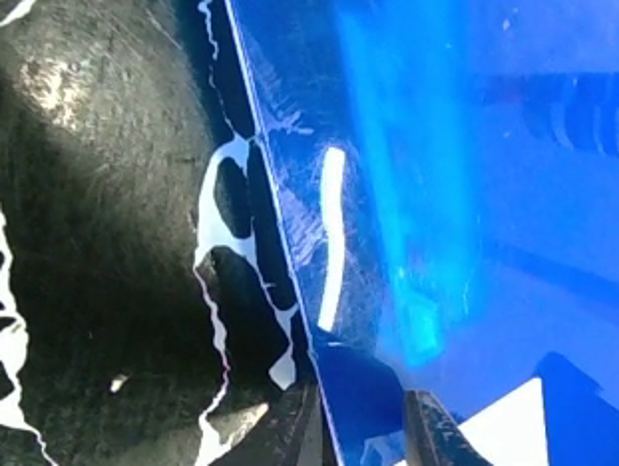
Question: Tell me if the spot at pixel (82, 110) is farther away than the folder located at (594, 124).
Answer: no

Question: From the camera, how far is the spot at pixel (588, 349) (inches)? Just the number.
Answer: 7.7

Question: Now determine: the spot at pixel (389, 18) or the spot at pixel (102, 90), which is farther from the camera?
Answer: spot at pixel (389, 18)

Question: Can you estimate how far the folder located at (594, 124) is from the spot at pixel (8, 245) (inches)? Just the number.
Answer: 5.0

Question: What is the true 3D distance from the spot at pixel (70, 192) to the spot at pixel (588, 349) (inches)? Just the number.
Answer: 5.3

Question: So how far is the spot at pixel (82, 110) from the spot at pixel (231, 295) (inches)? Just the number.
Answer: 1.6

